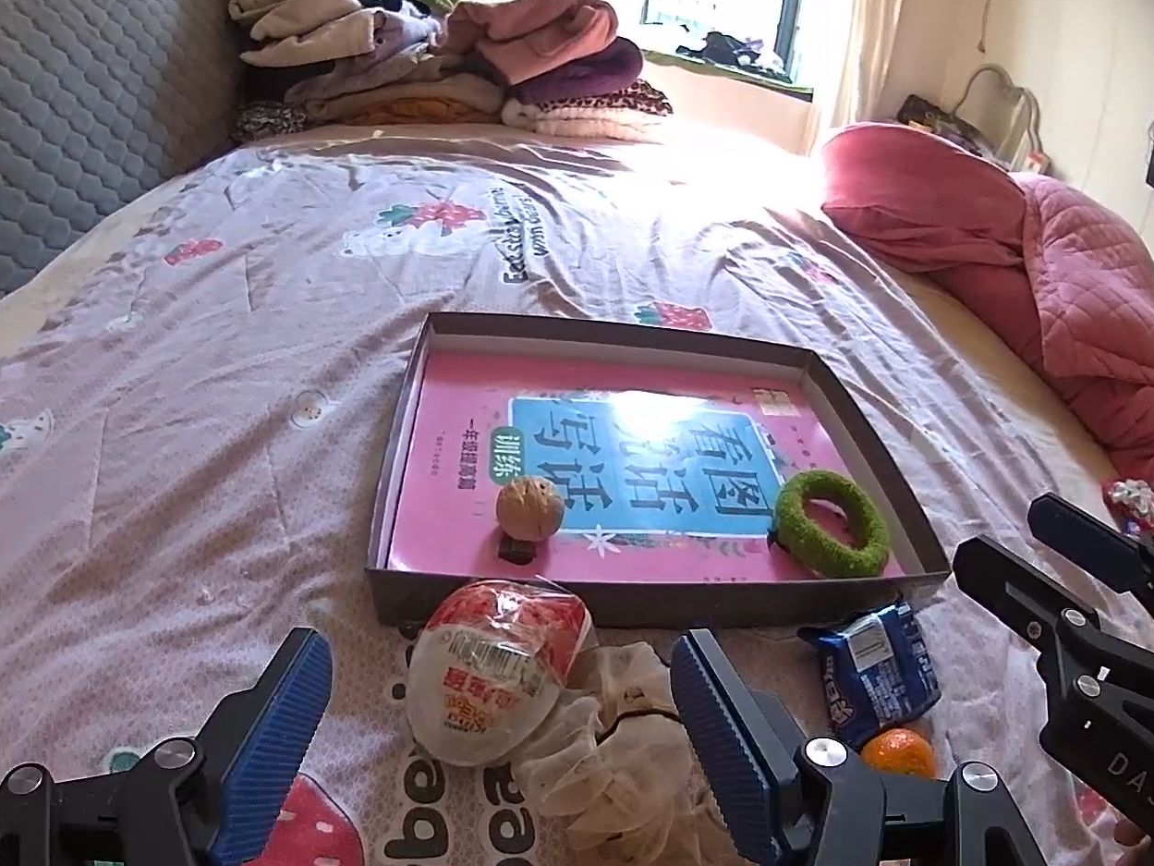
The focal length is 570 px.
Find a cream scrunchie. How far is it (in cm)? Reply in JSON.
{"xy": [627, 767], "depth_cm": 15.7}
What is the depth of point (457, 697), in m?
0.18
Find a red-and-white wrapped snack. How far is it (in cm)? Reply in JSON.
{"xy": [492, 670], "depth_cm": 18.0}
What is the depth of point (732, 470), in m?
0.33
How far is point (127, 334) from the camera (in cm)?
38.7
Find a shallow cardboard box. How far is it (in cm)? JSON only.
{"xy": [875, 445], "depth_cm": 32.2}
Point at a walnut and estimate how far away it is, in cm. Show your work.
Pixel: (530, 507)
Endpoints: (495, 508), (564, 508)
Apparent size = 564 - 495 = 69 px
Physical size ≈ 3.3 cm
Depth = focal length × physical size / apparent size = 570 × 3.3 / 69 = 27.3 cm
